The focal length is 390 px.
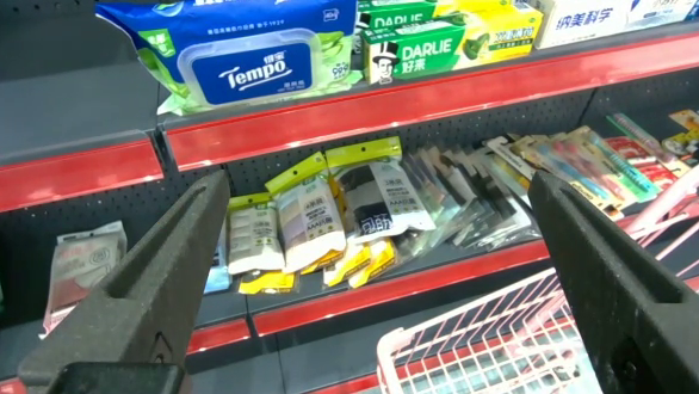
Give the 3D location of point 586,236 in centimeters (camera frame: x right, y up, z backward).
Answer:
(5.9, -1.0, -9.8)

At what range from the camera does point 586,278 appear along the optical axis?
3.89 inches

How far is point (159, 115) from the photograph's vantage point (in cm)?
35.4

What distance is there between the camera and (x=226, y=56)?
29.0 cm

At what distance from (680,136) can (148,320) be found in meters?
1.190

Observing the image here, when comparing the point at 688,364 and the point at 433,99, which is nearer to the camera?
the point at 688,364

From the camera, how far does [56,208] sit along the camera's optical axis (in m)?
0.715

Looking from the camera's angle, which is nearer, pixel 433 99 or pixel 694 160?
pixel 433 99

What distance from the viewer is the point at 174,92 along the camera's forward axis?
0.319m

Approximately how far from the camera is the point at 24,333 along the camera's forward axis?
656 millimetres

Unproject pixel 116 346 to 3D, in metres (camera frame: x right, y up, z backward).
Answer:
(-0.041, -0.026, -0.068)

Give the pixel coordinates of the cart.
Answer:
(492, 343)

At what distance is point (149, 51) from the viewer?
11.22 inches

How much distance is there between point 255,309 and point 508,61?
52.8 centimetres

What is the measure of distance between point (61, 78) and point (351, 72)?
31.2cm

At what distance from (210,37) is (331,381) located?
86.8 cm

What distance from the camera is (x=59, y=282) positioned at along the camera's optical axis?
26.09 inches

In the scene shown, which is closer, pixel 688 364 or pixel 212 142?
pixel 688 364
